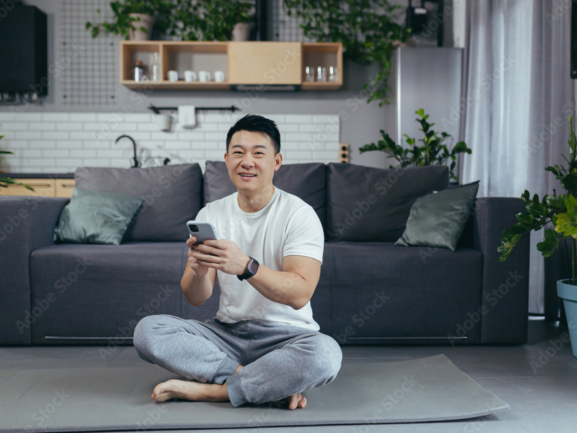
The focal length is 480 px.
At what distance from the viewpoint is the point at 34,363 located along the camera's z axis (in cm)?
205

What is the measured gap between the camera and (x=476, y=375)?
74.8 inches

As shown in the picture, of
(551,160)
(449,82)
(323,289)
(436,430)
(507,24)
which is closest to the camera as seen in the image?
(436,430)

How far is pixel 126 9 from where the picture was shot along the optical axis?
4681 mm

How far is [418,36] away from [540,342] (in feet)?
11.1

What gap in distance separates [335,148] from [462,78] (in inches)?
54.4

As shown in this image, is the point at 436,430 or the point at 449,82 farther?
the point at 449,82

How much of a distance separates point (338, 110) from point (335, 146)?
0.37 metres

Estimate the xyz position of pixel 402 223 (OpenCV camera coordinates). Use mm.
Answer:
(651, 41, 2752)

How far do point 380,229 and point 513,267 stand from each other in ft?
2.42

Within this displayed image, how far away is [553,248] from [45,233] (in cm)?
239

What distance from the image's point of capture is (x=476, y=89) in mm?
3775

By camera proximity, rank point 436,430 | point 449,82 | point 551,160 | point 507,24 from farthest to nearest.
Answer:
point 449,82 → point 507,24 → point 551,160 → point 436,430

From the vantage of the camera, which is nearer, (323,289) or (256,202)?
(256,202)

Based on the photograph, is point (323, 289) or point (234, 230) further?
point (323, 289)

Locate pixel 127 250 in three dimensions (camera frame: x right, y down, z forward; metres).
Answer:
(-0.79, 0.17, 2.38)

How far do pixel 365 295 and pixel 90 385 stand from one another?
1.24 m

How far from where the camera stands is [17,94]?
15.7ft

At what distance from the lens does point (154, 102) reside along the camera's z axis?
4.89 meters

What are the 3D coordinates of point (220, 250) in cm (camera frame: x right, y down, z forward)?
(-19, 9, 132)

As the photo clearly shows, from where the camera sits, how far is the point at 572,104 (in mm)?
2672

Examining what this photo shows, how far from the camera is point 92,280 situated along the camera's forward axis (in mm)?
2317

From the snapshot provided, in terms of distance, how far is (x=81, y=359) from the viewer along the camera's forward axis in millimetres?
2117
